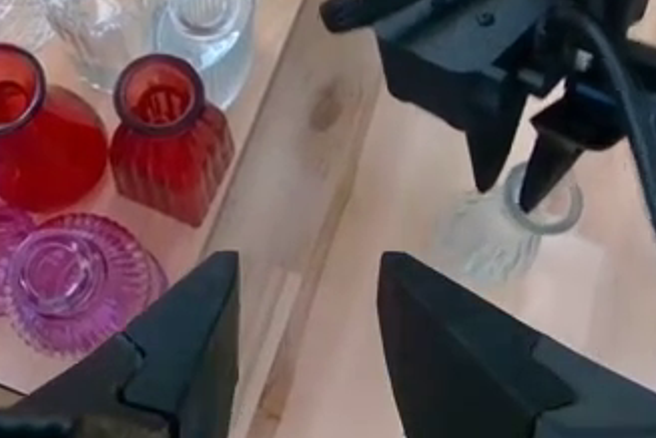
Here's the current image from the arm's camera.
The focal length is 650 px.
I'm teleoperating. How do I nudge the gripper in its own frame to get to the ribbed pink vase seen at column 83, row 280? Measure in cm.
It's 7.5 cm left, 6.4 cm down and 11.2 cm forward.
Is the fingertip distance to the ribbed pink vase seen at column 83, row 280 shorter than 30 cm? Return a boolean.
true
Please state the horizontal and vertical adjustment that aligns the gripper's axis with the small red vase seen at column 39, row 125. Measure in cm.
To center the small red vase seen at column 39, row 125 on the tool axis, the gripper moves 11.3 cm left and 2.9 cm down.
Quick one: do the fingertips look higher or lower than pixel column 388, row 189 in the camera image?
In the camera image, the fingertips appear lower than pixel column 388, row 189.
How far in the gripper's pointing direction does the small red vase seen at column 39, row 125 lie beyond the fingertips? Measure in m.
That'd be 0.193 m.
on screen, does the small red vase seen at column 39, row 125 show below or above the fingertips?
The small red vase seen at column 39, row 125 appears above the fingertips in the photo.
